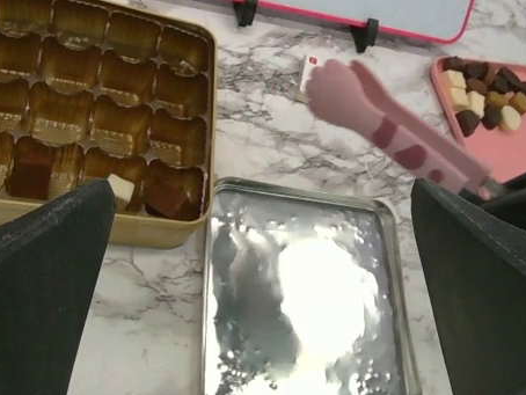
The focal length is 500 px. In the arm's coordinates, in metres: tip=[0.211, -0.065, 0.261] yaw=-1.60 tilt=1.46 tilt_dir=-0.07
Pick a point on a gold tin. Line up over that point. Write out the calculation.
Gold tin: pixel (60, 63)
Spot straight below the gripper: (121, 339)
Error right in the picture ≈ -0.085 m
Error up in the picture ≈ 0.189 m
Picture right, in the arm's axes = (cos(yaw), sin(yaw)) = (cos(-1.60), sin(-1.60)) = (-0.029, -1.000)
Picture up, in the arm's axes = (-sin(yaw), cos(yaw)) = (1.000, -0.029)
Move = error right × picture right + error up × picture up = -0.085 × (-0.029, -1.000) + 0.189 × (1.000, -0.029) = (0.191, 0.080) m
Goal = tip + move = (0.211, -0.065) + (0.191, 0.080) = (0.402, 0.015) m
Distance to move = √(0.191² + 0.080²) = 0.207 m
Lined up before the move (within 0.02 m)? 0.207 ≥ 0.02, so no
